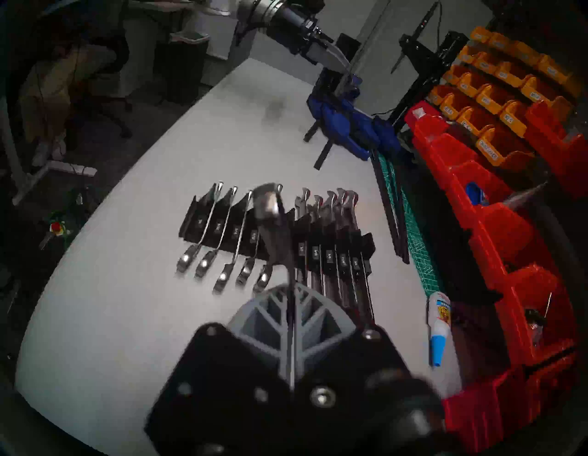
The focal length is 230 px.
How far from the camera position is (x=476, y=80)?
46.3 cm

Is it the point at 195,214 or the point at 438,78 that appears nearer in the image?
the point at 195,214

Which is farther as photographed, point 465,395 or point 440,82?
point 440,82

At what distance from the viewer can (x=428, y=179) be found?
2.026 ft

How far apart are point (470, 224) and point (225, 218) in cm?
33.8

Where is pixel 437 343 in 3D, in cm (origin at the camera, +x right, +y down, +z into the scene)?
(18.7, 14.9, 25.3)

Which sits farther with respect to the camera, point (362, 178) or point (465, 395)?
point (362, 178)

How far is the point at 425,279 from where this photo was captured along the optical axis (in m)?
0.34

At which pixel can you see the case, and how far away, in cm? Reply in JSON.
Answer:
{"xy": [330, 254], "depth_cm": 25.9}

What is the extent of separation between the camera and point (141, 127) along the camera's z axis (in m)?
1.56

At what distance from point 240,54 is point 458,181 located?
2.31m

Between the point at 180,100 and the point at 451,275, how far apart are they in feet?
7.78

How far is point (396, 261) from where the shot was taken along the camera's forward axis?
340 millimetres

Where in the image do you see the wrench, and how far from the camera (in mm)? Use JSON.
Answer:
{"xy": [268, 203], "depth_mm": 85}

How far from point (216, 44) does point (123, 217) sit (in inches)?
96.71

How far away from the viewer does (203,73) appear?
6.999ft

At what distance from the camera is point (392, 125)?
25.77 inches

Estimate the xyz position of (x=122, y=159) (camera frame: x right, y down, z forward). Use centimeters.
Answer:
(-108.8, -43.3, 131.5)

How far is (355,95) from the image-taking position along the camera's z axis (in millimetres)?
682
